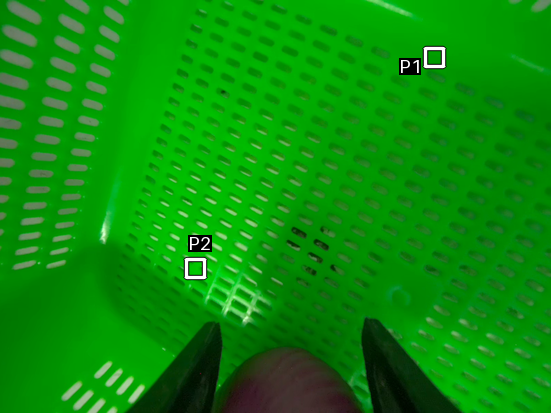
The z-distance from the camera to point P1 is 86 millimetres.
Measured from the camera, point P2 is 129 millimetres away.
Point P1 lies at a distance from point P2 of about 142 millimetres.
